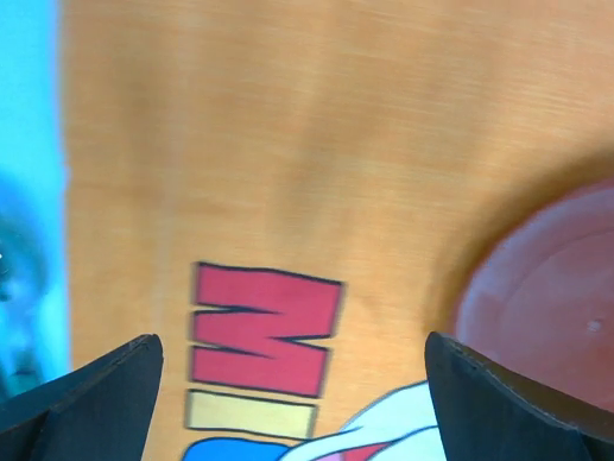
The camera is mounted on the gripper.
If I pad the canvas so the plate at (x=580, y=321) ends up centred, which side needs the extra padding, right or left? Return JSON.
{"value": "right"}

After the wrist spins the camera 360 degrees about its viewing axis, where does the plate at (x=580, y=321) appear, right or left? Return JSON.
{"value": "right"}

